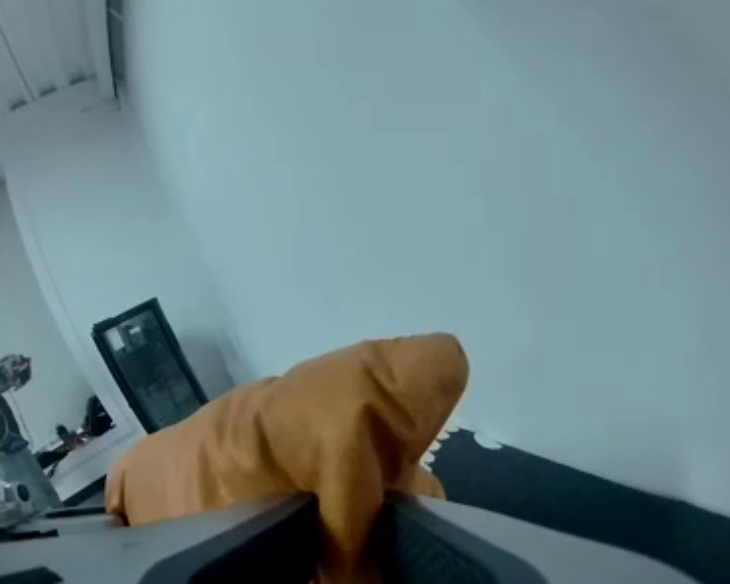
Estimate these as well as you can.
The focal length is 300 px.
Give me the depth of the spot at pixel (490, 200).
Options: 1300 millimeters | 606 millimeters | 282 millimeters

282 millimeters

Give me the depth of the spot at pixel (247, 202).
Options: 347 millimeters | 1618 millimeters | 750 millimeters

750 millimeters

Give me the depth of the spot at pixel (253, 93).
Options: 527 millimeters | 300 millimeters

527 millimeters

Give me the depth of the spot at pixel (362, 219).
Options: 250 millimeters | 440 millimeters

440 millimeters

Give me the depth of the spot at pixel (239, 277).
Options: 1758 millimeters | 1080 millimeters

1080 millimeters

